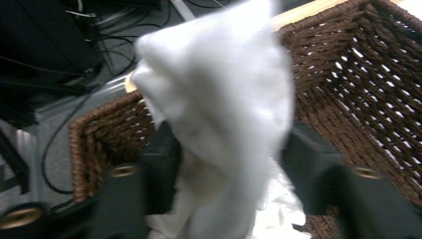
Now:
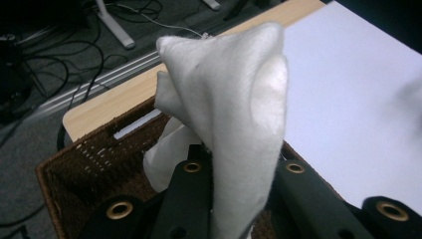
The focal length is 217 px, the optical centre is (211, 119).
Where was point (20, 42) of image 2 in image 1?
[99, 23]
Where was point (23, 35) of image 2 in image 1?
[102, 17]
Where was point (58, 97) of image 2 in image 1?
[124, 76]
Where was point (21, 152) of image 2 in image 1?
hidden
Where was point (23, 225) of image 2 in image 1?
hidden
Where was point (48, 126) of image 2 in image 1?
hidden
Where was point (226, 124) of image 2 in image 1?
moved
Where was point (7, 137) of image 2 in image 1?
[77, 109]
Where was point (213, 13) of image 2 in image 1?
[291, 0]
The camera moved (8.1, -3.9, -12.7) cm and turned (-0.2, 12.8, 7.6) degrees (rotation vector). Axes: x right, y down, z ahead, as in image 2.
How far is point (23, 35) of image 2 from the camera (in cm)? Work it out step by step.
In image 1: (102, 17)
Lens distortion: small
Corrected for the turn = (102, 17) rotated by (0.2, -12.8, -7.6) degrees = (16, 20)
Parallax in y = 20 − 35 = -15 px
Pixels from centre = 20 − 119 = -99 px
Depth = (focal length × move down − pixels from centre × move ahead) ÷ parallax = (217 × (-3.9) − (-99) × (-12.7)) ÷ (-15) = (-846.3 − 1257.3) ÷ (-15) = -2103.6 ÷ (-15) = 140.2 cm
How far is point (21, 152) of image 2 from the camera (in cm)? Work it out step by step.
In image 1: hidden, so can't triangulate
Estimated depth ≈ 108.0 cm
